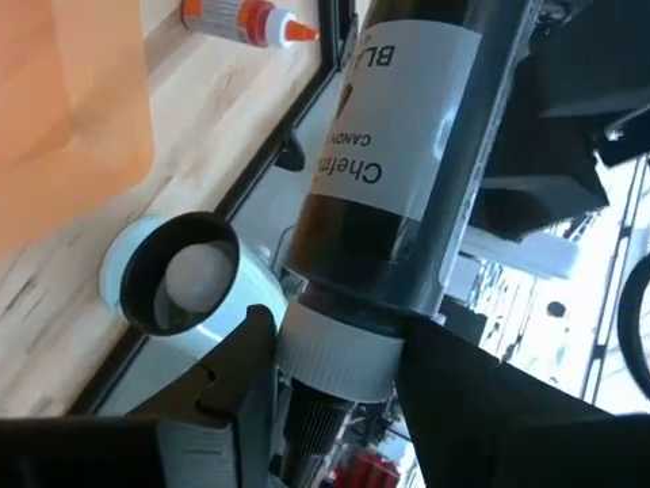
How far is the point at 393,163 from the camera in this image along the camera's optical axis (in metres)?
0.089

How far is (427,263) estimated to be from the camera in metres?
0.090

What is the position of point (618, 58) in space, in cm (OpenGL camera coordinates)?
(6.1, 3.9, -9.7)

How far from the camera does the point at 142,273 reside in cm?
35.5

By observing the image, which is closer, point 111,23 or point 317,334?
point 317,334

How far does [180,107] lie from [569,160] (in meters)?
0.352

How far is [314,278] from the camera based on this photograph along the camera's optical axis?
9.2 centimetres

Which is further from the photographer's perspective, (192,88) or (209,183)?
(209,183)

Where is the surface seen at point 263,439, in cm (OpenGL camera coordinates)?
(-1.2, -3.7, -8.2)

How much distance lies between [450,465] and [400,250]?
39 millimetres

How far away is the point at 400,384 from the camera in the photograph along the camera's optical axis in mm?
96

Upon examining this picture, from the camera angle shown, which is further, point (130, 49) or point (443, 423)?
point (130, 49)

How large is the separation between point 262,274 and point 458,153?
296mm

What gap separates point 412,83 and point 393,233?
0.030 m

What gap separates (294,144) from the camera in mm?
613

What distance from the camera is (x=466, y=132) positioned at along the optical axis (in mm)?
90

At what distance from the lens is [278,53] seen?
1.778 feet
